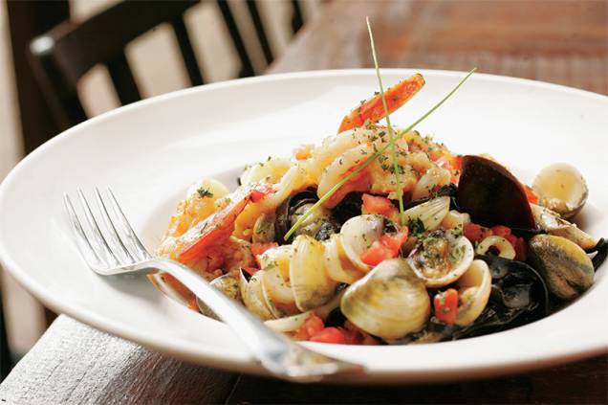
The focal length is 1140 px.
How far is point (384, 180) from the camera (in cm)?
50.8
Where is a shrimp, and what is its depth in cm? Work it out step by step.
Location: (378, 106)
Edge pixels: (337, 130), (423, 78)
Apparent size = √((423 - 337)² + (130 - 78)²) = 100 px
Actual size ≈ 4.8 cm
Distance from the camera = focal length · actual size / apparent size = 1140 · 4.8 / 100 = 54.7 cm
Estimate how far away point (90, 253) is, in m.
0.492
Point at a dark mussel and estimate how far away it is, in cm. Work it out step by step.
Location: (492, 194)
Edge pixels: (463, 168), (534, 228)
Apparent size = √((534 - 463)² + (228 - 168)²) = 93 px
Actual size ≈ 4.1 cm
Distance from the camera = focal length · actual size / apparent size = 1140 · 4.1 / 93 = 50.3 cm
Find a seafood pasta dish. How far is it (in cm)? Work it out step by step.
Location: (386, 236)
Edge pixels: (164, 236), (604, 243)
Apparent size = √((604 - 164)² + (243 - 236)²) = 440 px
Actual size ≈ 19.2 cm
Distance from the camera = focal length · actual size / apparent size = 1140 · 19.2 / 440 = 49.7 cm
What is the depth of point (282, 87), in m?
0.664
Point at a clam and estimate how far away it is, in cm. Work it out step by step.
Location: (387, 301)
Edge pixels: (340, 305), (428, 298)
Apparent size = √((428 - 340)² + (305 - 298)²) = 88 px
Actual size ≈ 3.4 cm
Distance from the camera = focal length · actual size / apparent size = 1140 · 3.4 / 88 = 44.0 cm
